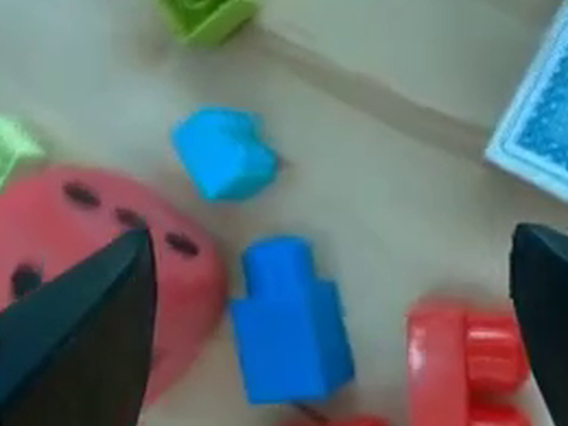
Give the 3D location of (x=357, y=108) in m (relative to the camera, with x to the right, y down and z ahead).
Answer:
(0.029, -0.042, 0.280)

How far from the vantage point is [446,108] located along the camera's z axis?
0.27 metres

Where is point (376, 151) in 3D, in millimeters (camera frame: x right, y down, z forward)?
(36, -24, 278)

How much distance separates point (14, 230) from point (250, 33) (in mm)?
125

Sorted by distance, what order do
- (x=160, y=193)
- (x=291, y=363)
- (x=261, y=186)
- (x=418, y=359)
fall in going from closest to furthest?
(x=418, y=359), (x=291, y=363), (x=261, y=186), (x=160, y=193)

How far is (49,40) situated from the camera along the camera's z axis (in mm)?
348

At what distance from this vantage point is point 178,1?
0.29 metres

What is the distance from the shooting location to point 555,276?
9.2cm

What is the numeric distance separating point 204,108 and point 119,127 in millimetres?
67

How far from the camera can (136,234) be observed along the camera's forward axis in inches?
4.13

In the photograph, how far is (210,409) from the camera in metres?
0.31

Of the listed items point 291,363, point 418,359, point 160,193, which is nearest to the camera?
point 418,359

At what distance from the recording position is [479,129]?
0.26 metres

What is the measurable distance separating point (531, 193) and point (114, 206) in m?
0.16

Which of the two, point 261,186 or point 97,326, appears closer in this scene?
point 97,326

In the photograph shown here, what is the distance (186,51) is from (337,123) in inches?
3.14

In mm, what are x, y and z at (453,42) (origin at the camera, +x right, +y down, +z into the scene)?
(64, -64, 263)

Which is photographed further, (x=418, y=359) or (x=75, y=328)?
(x=418, y=359)

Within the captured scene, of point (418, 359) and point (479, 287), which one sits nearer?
point (418, 359)

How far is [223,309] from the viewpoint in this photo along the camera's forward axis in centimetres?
30.5

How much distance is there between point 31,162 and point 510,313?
0.746 ft

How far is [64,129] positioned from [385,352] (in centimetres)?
18.6

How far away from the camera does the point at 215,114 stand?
0.28m
